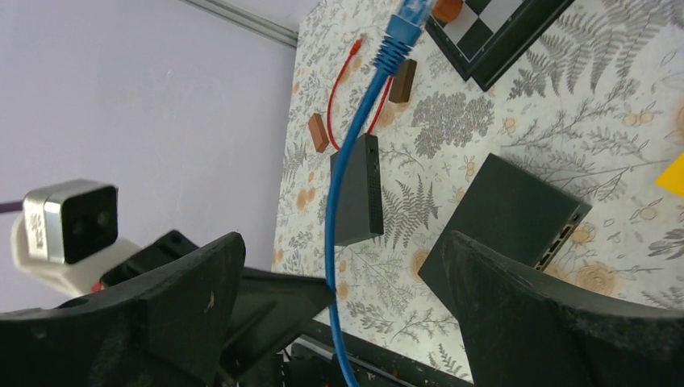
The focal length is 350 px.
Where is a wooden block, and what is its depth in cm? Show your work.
Pixel: (402, 84)
Edges: (398, 102), (407, 59)
Size in the image = √((407 − 398)² + (102 − 59)²) = 44 px
True size ≈ 6.3 cm
Distance from the camera = focal length × true size ÷ size in the image = 350 × 6.3 ÷ 44 = 50.1 cm
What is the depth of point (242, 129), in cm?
85.0
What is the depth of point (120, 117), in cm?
70.8
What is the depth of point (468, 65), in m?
0.38
